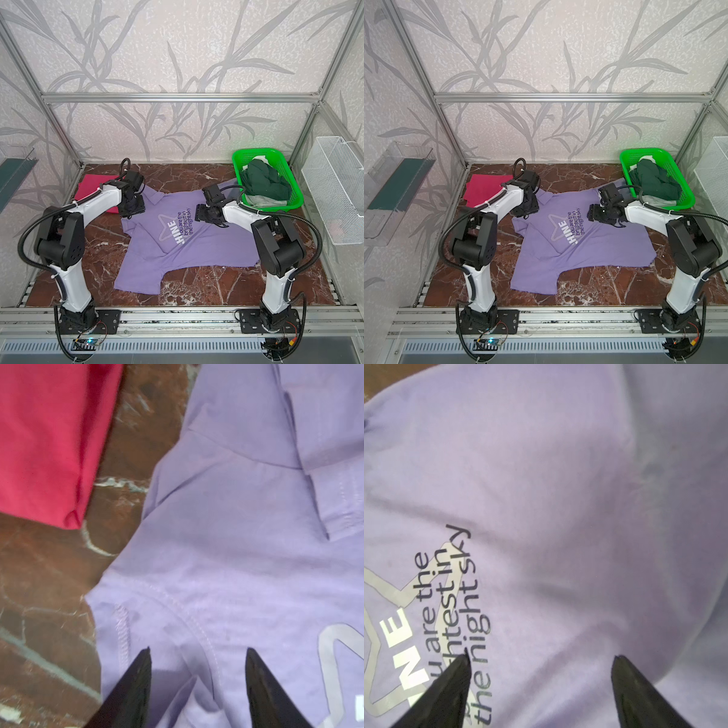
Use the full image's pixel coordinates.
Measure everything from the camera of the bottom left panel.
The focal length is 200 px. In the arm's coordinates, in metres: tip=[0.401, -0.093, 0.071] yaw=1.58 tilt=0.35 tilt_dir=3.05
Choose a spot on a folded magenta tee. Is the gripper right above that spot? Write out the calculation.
Folded magenta tee: at (1, 432)
Where the gripper would land: (192, 612)
Gap right in the picture ≈ -0.103 m
Gap up in the picture ≈ 0.104 m
Picture right, in the arm's axes = (cos(yaw), sin(yaw)) = (cos(1.58), sin(1.58)) = (-0.009, 1.000)
Picture up, in the arm's axes = (-sin(yaw), cos(yaw)) = (-1.000, -0.009)
Move = gap right × picture right + gap up × picture up = -0.103 × (-0.009, 1.000) + 0.104 × (-1.000, -0.009) = (-0.103, -0.104) m
Goal = tip + move = (0.401, -0.093) + (-0.103, -0.104) = (0.298, -0.197) m
Length of the move = √((-0.103)² + (-0.104)²) = 0.146 m
Lined up (within 0.02 m)? 0.146 ≥ 0.02, so no
